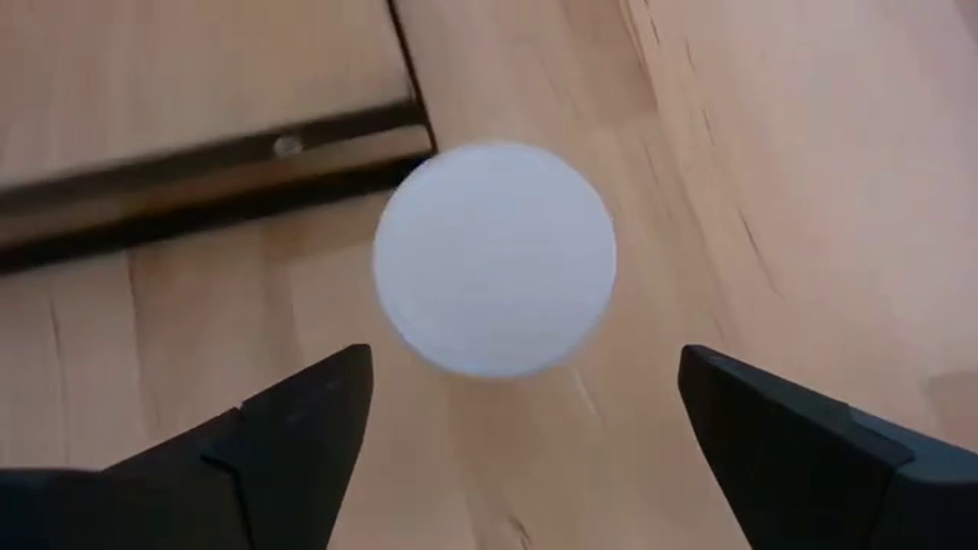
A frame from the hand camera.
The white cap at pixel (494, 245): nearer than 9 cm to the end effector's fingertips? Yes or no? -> yes
